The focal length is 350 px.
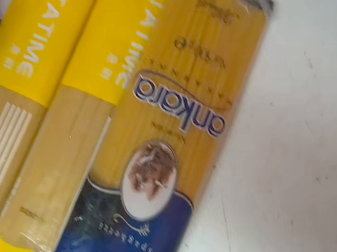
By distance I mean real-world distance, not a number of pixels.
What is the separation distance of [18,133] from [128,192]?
11.0cm

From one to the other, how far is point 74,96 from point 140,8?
92 mm

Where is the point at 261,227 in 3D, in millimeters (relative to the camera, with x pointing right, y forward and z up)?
(65, 286, -70)

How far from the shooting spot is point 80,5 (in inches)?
12.25

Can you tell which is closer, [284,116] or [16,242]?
[16,242]

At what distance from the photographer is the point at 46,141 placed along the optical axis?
11.04 inches

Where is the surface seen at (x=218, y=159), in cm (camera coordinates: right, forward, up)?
(3.6, 29.8, -2.4)

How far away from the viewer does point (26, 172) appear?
0.276 meters

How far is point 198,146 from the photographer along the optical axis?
10.90 inches

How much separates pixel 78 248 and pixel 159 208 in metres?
0.064

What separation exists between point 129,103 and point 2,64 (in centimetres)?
12.6

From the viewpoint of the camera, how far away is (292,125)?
30.2 cm

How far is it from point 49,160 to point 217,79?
0.482ft

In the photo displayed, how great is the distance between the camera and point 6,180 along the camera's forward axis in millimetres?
281

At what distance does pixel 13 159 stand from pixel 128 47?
134 mm

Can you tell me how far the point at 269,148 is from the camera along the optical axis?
0.979ft

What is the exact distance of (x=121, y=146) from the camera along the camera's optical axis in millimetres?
268

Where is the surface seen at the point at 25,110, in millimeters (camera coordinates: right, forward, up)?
(-126, 291, 12)

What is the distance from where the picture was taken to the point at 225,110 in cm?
28.9
